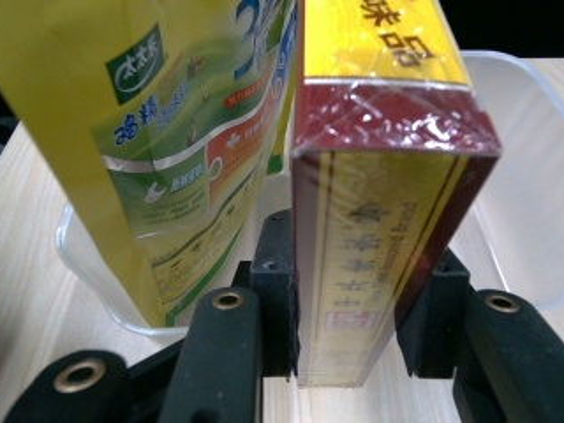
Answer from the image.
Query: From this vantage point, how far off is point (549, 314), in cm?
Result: 21.9 cm
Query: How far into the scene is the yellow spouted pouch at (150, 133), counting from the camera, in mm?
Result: 98 mm
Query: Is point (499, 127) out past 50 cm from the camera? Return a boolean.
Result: False
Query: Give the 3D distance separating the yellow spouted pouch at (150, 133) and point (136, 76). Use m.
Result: 0.017 m
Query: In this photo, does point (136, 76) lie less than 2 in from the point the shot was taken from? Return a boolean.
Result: False
